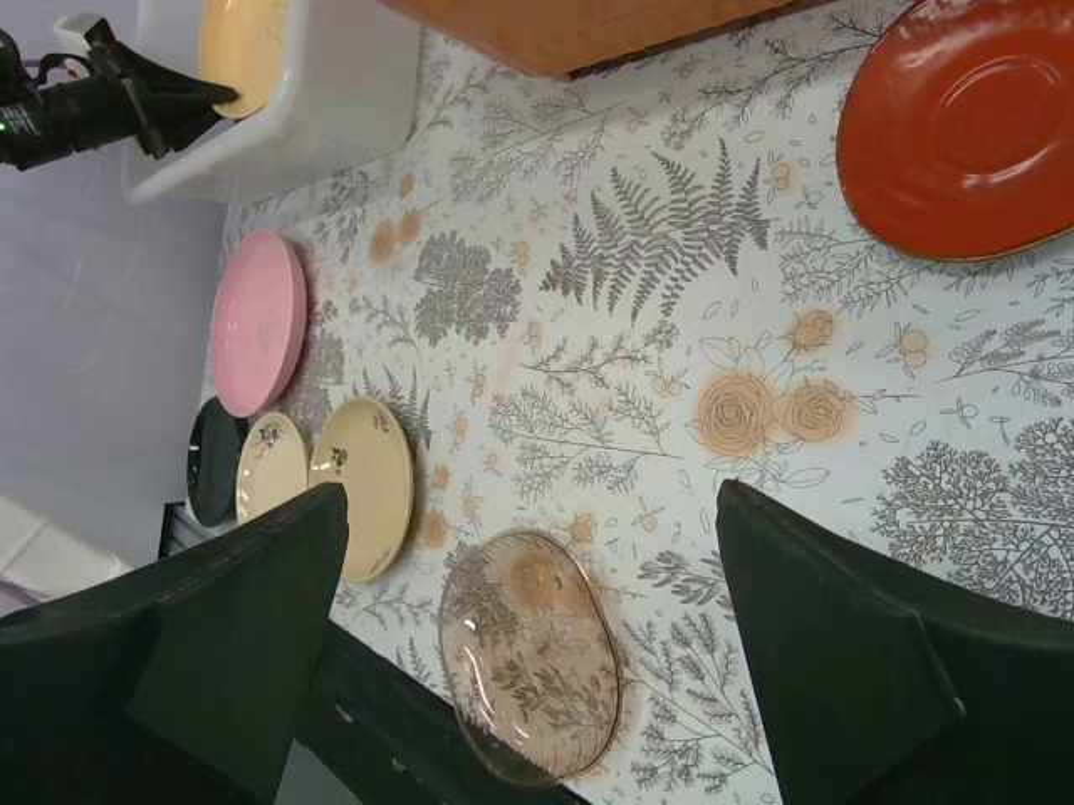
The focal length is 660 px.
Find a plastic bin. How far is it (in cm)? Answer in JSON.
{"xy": [338, 113], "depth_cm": 49.2}
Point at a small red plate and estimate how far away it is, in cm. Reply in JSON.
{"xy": [957, 126], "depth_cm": 26.7}
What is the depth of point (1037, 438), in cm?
24.9
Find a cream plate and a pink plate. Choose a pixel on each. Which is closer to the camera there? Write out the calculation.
Cream plate: pixel (359, 453), depth ≈ 56.4 cm
Pink plate: pixel (259, 314), depth ≈ 73.4 cm
Comparison: 56.4 < 73.4
Closer to the camera: cream plate
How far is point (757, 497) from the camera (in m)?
0.127
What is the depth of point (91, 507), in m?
0.810
